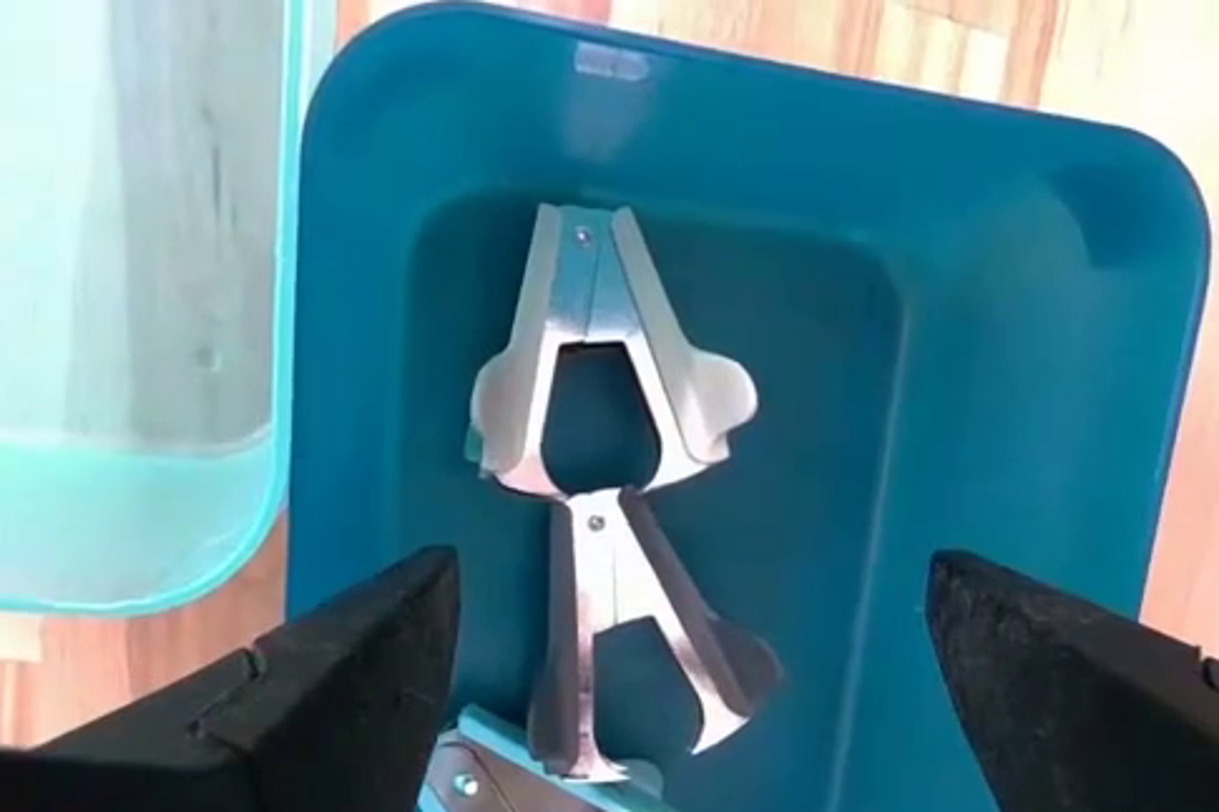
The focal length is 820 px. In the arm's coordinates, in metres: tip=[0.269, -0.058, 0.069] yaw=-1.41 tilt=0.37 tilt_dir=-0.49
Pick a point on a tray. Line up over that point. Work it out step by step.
Tray: pixel (1021, 406)
Spot straight below the gripper: (617, 546)
Gap right in the image ≈ 0.073 m
Gap up in the image ≈ 0.027 m
Image right, in the arm's axes = (cos(yaw), sin(yaw)) = (cos(-1.41), sin(-1.41)) = (0.160, -0.987)
Image up, in the arm's axes = (-sin(yaw), cos(yaw)) = (0.987, 0.160)
Move = gap right * image right + gap up * image up = 0.073 * (0.160, -0.987) + 0.027 * (0.987, 0.160) = (0.038, -0.068) m
Goal = tip + move = (0.269, -0.058) + (0.038, -0.068) = (0.307, -0.126) m
Distance to move = sqrt(0.038^2 + (-0.068)^2) = 0.078 m
Lined up before the move (within 0.02 m)? 0.078 >= 0.02, so no
